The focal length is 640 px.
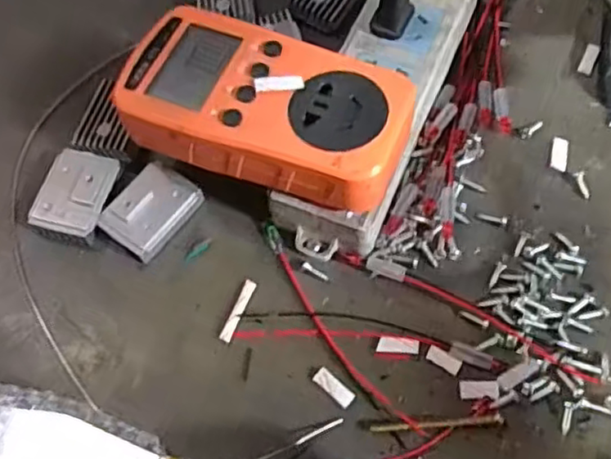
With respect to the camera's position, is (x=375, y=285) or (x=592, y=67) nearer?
(x=375, y=285)

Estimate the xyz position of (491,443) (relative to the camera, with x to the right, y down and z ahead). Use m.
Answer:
(0.080, 0.091, 0.275)

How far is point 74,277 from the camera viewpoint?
12.41 inches

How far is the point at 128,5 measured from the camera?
0.408 meters

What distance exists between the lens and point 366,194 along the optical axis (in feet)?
0.870

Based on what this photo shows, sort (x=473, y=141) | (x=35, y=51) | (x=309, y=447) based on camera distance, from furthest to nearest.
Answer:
1. (x=35, y=51)
2. (x=473, y=141)
3. (x=309, y=447)

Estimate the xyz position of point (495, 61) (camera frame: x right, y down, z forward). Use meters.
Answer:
(0.108, -0.095, 0.361)

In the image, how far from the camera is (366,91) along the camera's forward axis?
277 millimetres

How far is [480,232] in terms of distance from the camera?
12.50 inches

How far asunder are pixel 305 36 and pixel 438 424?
0.747ft

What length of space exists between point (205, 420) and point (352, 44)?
20.1 cm

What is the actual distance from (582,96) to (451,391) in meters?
0.186

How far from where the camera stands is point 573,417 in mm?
278

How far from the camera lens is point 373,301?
30.4cm

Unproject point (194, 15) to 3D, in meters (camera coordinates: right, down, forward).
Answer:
(-0.053, -0.103, 0.305)

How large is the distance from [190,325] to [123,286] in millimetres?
39

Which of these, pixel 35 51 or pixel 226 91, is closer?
pixel 226 91

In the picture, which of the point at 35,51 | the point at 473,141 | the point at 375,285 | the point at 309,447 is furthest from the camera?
the point at 35,51

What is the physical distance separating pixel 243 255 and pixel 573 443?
6.74 inches

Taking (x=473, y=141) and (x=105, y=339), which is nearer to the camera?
(x=105, y=339)

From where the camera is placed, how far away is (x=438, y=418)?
27.9 centimetres

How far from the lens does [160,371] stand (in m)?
0.294

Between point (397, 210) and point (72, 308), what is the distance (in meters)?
0.164
